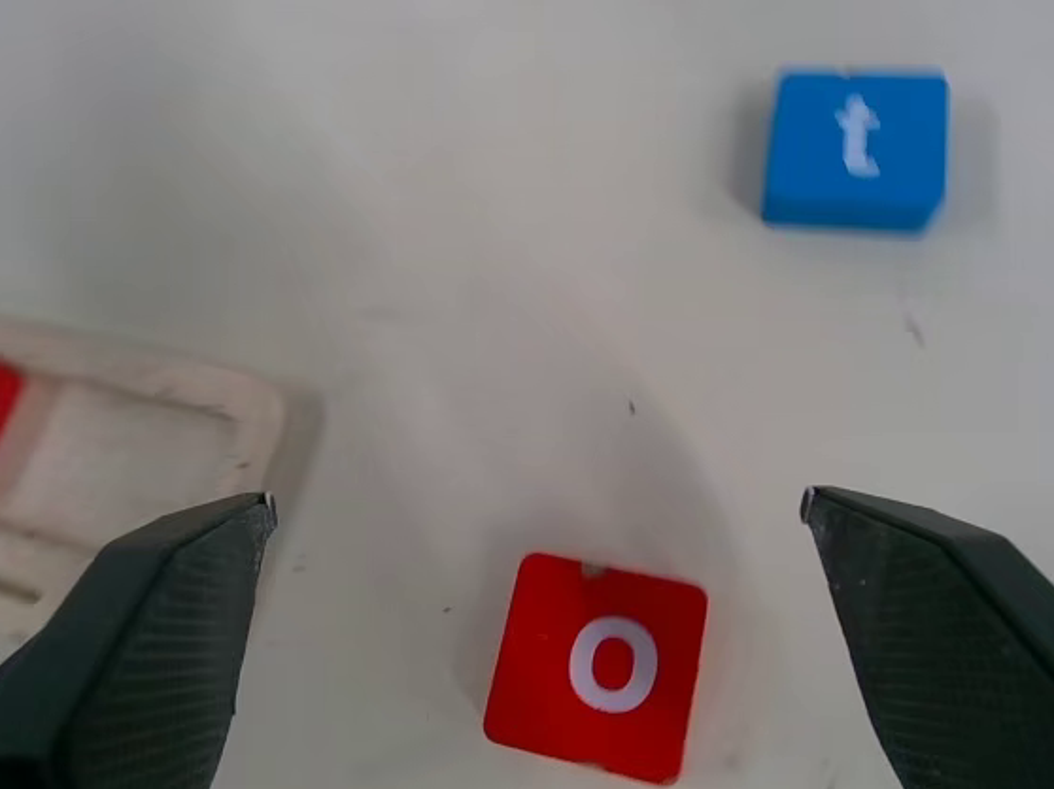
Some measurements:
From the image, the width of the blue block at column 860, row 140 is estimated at 3.5 centimetres.
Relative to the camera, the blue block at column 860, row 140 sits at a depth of 15.8 centimetres.
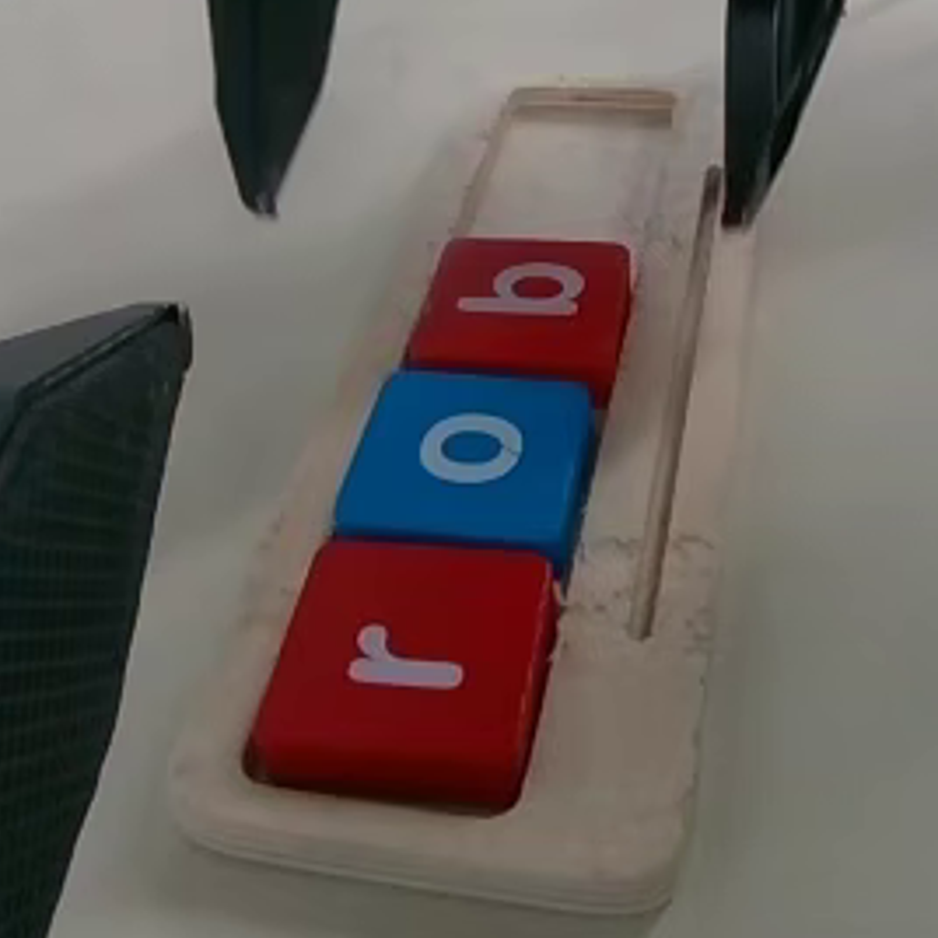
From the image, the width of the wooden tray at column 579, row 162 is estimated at 5.6 centimetres.
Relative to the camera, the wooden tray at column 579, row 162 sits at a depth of 24.0 centimetres.
